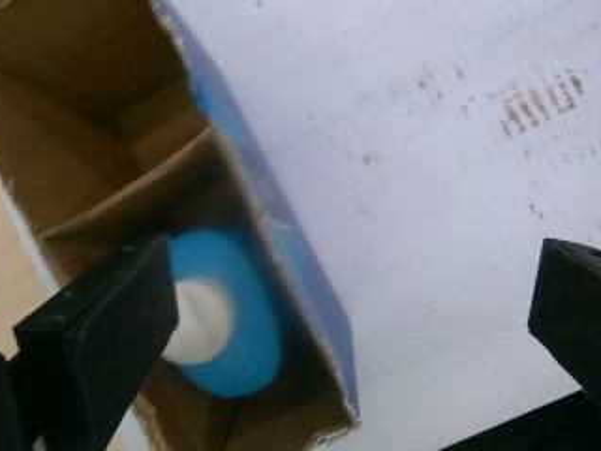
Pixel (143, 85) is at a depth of 31.6 centimetres.
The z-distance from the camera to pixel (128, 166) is 32.4 centimetres.
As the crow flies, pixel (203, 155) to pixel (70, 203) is 8.4 centimetres.
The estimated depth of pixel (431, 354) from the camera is 34.1 centimetres.
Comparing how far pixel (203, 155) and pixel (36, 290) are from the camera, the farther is pixel (36, 290).
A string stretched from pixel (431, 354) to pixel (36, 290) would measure 36.3 centimetres.
